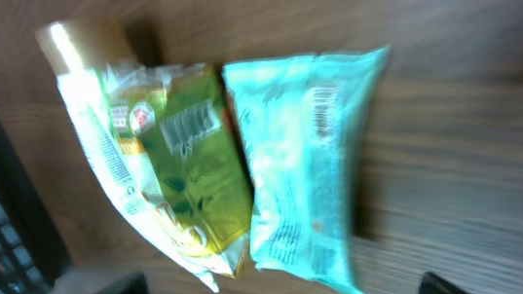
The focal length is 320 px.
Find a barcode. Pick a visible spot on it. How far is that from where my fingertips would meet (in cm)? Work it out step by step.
Where the fingertips would meet: pixel (280, 289), depth ≈ 9.5 cm
Barcode: pixel (194, 122), depth ≈ 18.5 cm
Ahead = object depth - fingertip depth = 18.5 - 9.5 = 9.0 cm
Right of the fingertips ≈ -5.1 cm
Down from the fingertips ≈ -6.5 cm
Distance = √(ahead² + right² + down²) = √(9.0² + (-5.1)² + (-6.5)²) = 12.2 cm
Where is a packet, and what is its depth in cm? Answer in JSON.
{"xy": [300, 93], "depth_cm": 14.8}
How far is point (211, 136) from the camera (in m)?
0.196
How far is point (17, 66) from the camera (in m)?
0.353
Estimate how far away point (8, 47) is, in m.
0.346
